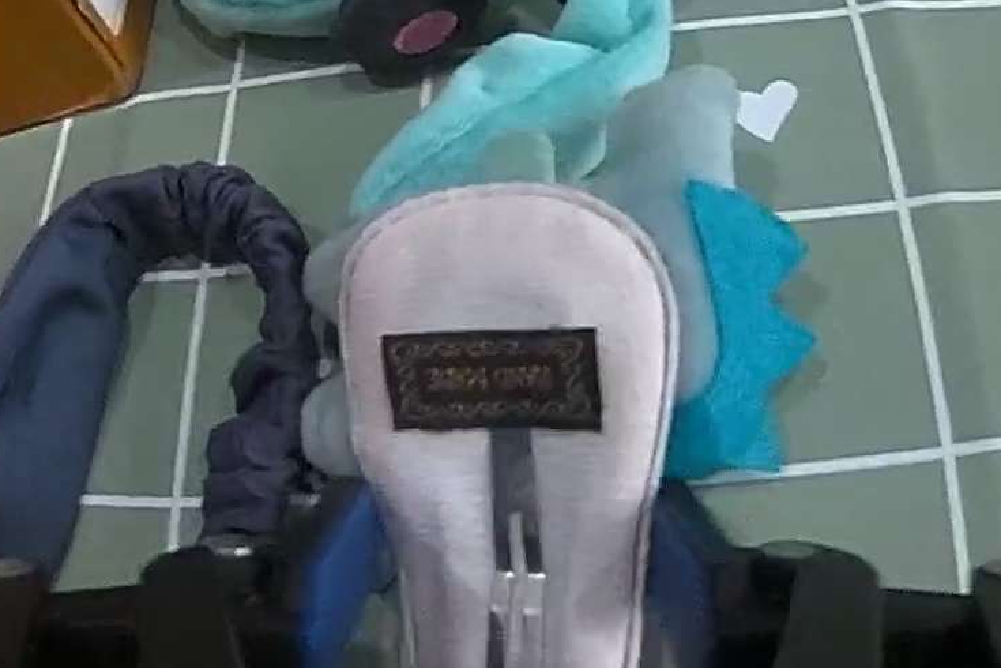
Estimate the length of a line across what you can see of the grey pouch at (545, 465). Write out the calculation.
Real span ≈ 4.1 cm
Edges: (361, 468), (660, 464)
Span in pixels = sqrt((660 - 361)^2 + (468 - 464)^2) = 299 px
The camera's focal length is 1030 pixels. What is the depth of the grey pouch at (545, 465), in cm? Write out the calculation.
Distance from the camera = focal length * real span / span in pixels = 1030 * 4.1 / 299 = 14.1 cm
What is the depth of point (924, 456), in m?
0.165
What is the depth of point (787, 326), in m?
0.145
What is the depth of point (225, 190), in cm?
19.8
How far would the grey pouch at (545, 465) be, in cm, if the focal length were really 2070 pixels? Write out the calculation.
Distance from the camera = focal length * real span / span in pixels = 2070 * 4.1 / 299 = 28.4 cm
